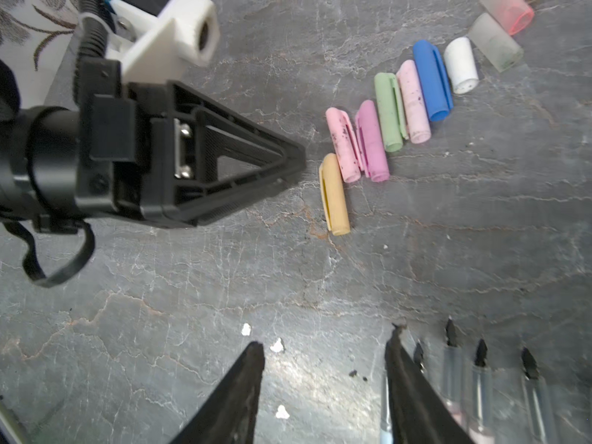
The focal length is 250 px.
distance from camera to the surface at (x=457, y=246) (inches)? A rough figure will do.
6 inches

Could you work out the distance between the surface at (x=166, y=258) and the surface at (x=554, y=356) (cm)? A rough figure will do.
30 centimeters

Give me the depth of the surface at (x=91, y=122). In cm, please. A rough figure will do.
12 centimeters

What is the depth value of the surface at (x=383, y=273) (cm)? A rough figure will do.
17 centimeters

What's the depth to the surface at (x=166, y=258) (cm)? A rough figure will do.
25 centimeters

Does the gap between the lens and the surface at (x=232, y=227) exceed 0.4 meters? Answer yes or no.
No

